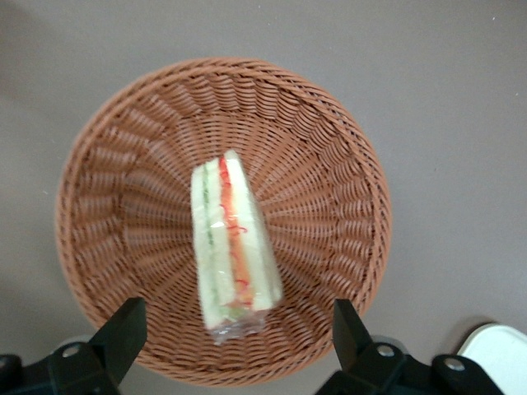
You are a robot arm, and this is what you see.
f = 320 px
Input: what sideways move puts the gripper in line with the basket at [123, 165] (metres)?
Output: Approximately 0.123 meters left.
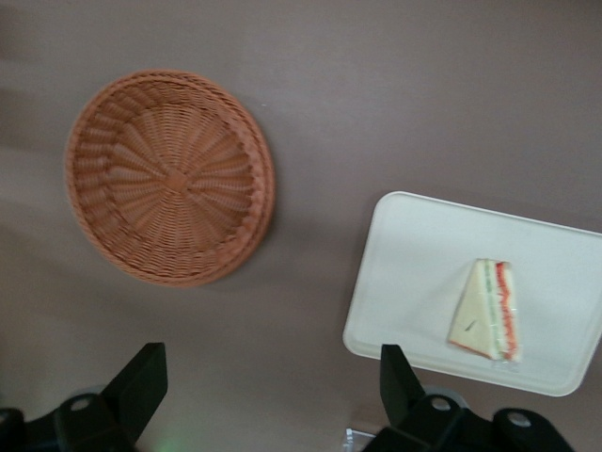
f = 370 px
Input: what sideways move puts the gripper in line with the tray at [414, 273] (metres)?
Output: Approximately 0.183 meters right.
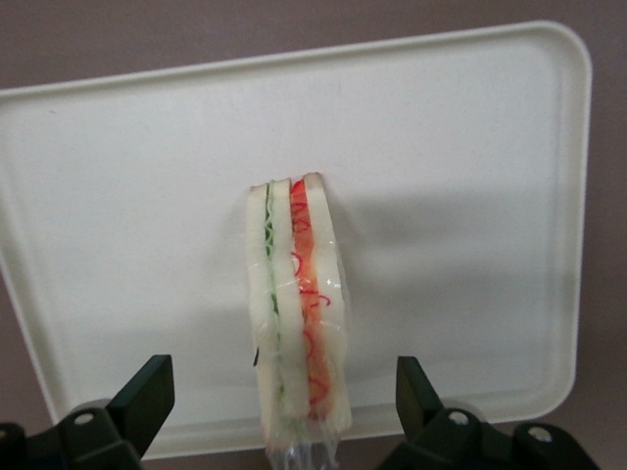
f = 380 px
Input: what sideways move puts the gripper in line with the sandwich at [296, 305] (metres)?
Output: Approximately 0.002 meters right.
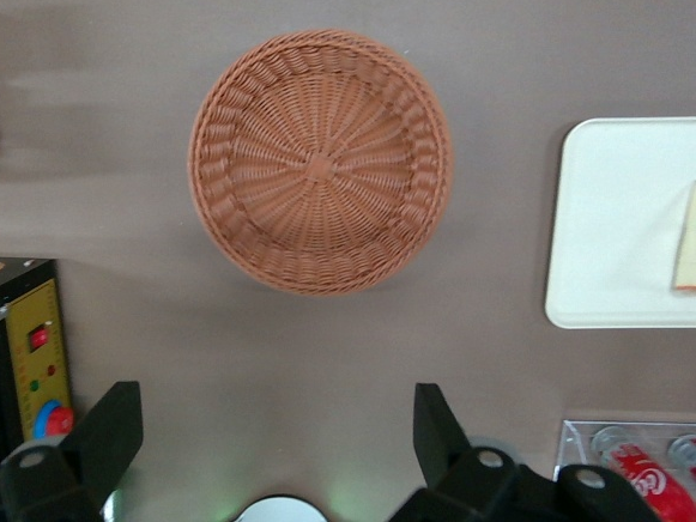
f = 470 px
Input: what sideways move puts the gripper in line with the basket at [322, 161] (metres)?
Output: Approximately 0.023 meters right.
